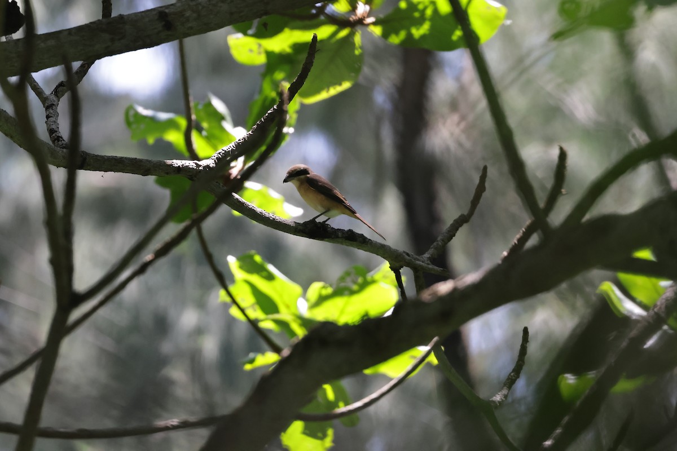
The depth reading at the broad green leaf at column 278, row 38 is 4 ft.
